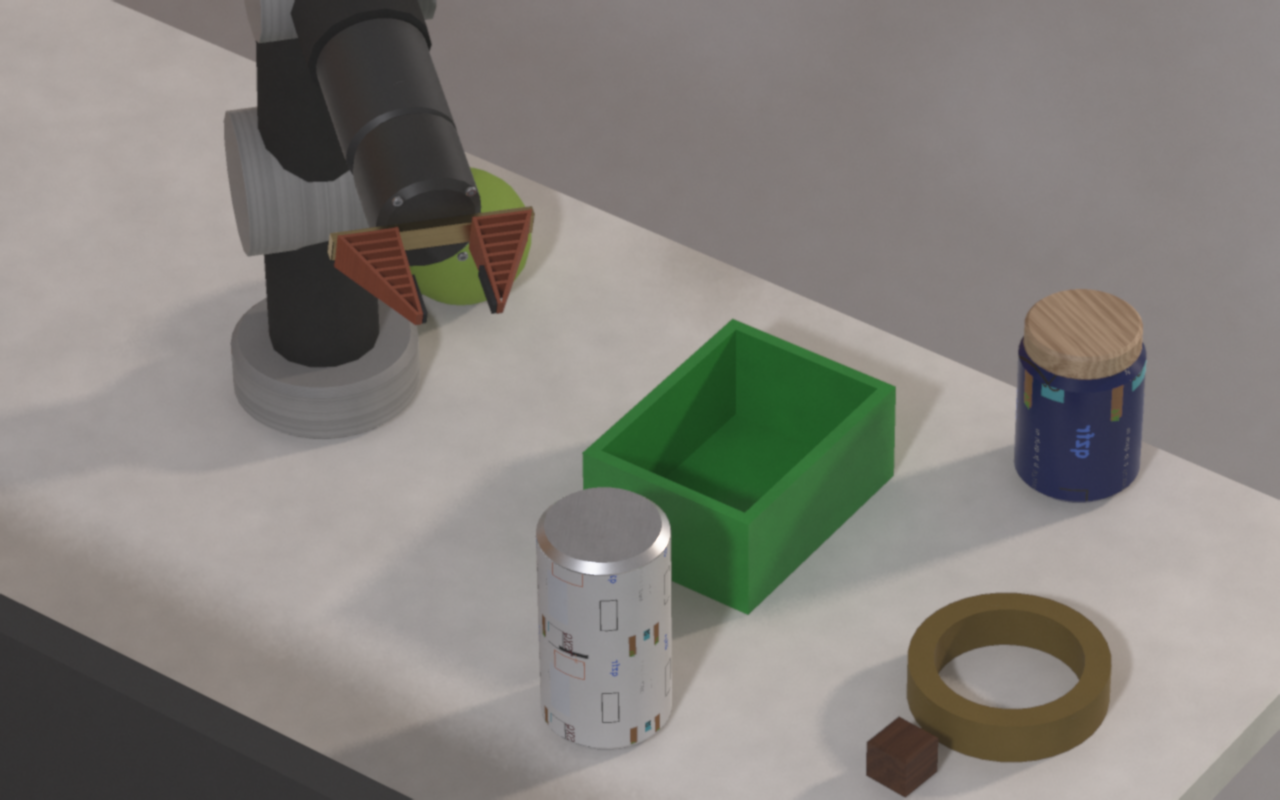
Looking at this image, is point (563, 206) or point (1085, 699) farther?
point (563, 206)

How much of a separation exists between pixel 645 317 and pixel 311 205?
0.247 meters

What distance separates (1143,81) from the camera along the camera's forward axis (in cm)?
473.3

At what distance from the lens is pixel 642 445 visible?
2.897 m

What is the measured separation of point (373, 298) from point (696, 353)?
0.177 m

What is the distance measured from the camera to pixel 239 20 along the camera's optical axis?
15.809 feet

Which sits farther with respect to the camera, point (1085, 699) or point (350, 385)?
point (350, 385)

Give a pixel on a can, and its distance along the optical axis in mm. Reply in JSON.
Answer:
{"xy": [604, 618], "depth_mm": 2711}

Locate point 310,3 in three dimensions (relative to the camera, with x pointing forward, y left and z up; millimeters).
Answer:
(2565, 152, 183)

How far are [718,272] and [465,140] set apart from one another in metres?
1.615

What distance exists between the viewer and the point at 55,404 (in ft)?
9.816

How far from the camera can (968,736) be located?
275.5 cm

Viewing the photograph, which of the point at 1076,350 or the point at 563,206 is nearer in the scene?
the point at 1076,350

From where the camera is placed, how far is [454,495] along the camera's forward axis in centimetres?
292.8

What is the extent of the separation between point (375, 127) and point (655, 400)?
424mm

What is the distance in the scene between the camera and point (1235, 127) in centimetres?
467.9

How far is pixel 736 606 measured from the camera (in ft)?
9.354

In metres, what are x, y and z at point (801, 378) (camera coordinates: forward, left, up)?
(2.929, -0.085, 0.011)
